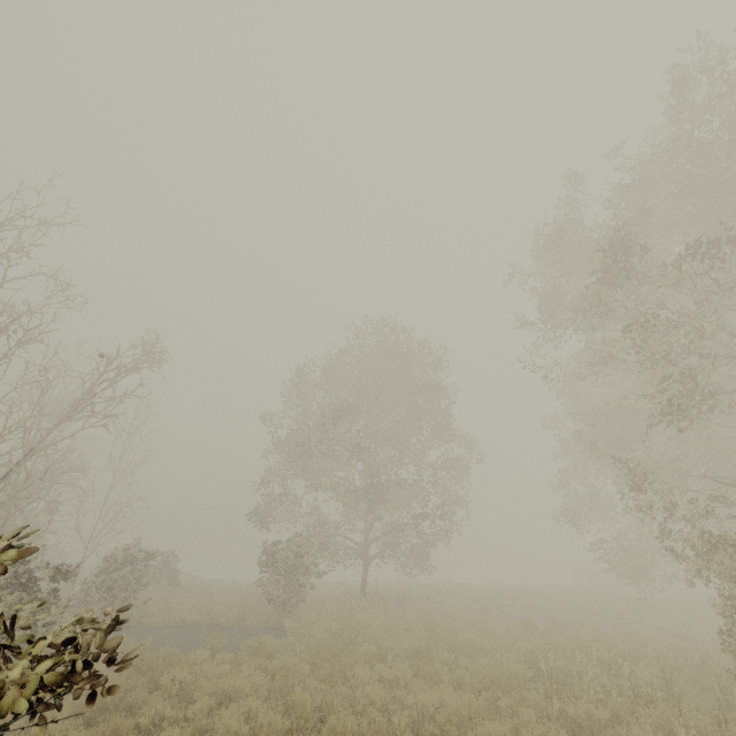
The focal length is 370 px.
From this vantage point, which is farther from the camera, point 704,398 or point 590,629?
point 590,629

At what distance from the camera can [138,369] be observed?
11.5 meters

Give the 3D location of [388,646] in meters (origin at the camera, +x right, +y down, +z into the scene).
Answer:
(0.57, 7.87, 10.38)

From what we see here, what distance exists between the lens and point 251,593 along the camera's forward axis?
19.3 meters

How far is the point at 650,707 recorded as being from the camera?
6449 millimetres

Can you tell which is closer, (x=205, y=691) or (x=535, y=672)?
(x=205, y=691)

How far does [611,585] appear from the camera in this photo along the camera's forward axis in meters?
26.4

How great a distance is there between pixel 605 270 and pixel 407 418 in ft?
41.7

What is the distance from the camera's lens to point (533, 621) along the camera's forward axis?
15211 millimetres

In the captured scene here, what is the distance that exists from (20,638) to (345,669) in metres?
8.05

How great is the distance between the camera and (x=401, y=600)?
1725 centimetres

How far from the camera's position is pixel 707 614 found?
16875 millimetres

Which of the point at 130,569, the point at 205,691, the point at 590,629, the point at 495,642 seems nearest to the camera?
the point at 205,691

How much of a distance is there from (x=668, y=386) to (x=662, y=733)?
24.1 feet

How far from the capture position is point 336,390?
2198 cm

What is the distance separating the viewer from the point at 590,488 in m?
19.3

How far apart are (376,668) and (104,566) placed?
13.7 metres

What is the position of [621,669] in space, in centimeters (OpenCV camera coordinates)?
(604, 719, 877)

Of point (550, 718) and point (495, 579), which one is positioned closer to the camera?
point (550, 718)

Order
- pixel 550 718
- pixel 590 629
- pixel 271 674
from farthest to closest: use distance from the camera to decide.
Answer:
1. pixel 590 629
2. pixel 271 674
3. pixel 550 718

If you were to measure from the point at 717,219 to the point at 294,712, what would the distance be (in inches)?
690

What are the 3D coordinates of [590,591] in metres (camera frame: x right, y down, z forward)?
(14.43, 14.50, 23.86)
